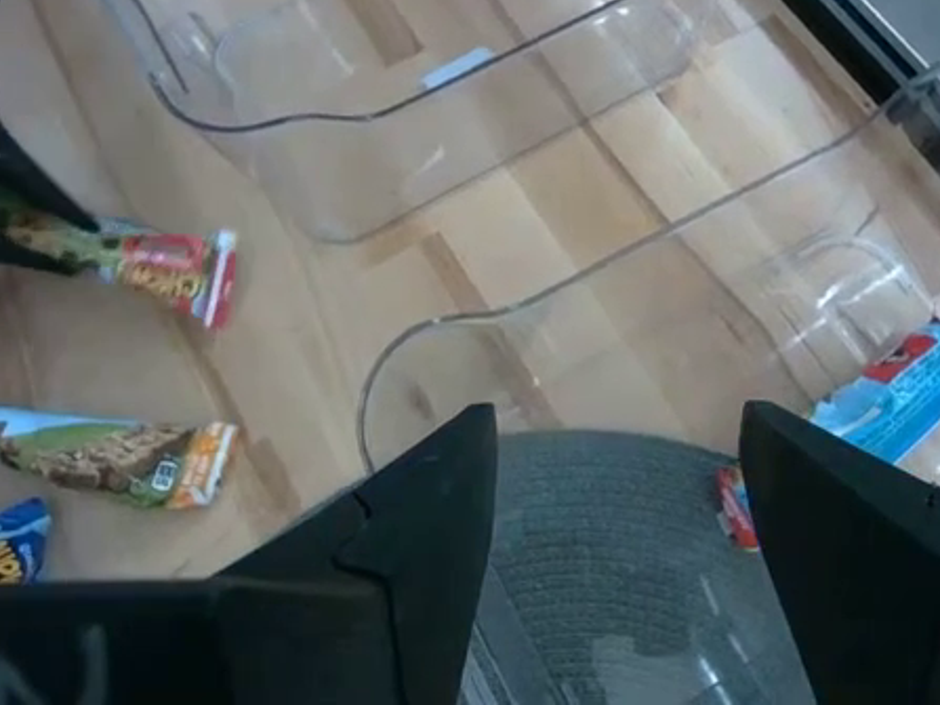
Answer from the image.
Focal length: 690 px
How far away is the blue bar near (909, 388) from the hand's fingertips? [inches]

8.2 inches

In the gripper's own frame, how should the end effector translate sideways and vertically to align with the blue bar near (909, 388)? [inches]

right by 5.0 inches, down by 2.6 inches

